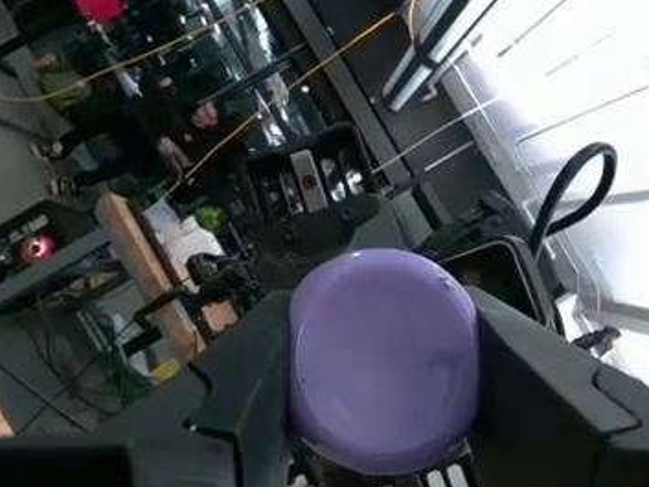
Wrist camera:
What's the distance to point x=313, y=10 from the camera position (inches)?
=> About 183.7 in.
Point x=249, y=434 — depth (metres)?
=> About 0.066 m.
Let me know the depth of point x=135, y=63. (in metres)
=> About 4.463 m.
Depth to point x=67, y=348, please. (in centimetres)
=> About 252.2 cm.
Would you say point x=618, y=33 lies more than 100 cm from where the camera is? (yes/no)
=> Yes.
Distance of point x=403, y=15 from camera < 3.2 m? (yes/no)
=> No.
